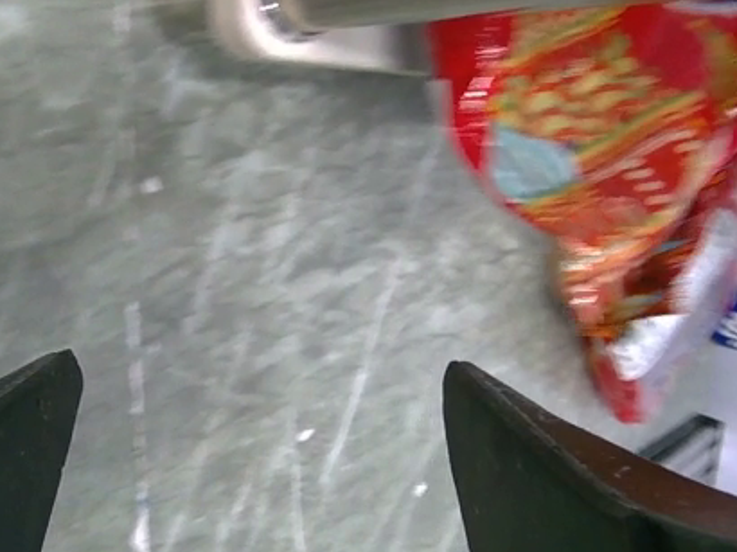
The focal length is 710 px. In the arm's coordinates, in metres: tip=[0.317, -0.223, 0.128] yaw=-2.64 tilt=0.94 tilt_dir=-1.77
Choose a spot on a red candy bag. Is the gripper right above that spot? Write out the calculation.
Red candy bag: at (594, 117)
Going straight down, the gripper lands at: (42, 284)
Offset right in the image ~ 0.141 m
Offset up in the image ~ 0.055 m
Image right, in the arm's axes = (cos(yaw), sin(yaw)) = (cos(-2.64), sin(-2.64)) = (-0.877, -0.481)
Image up, in the arm's axes = (-sin(yaw), cos(yaw)) = (0.481, -0.877)
Move = offset right * image right + offset up * image up = 0.141 * (-0.877, -0.481) + 0.055 * (0.481, -0.877) = (-0.097, -0.116) m
New position = tip + move = (0.317, -0.223) + (-0.097, -0.116) = (0.220, -0.339) m
Distance to move = sqrt((-0.097)**2 + (-0.116)**2) = 0.151 m
Lined up (within 0.02 m)? 0.151 >= 0.02, so no
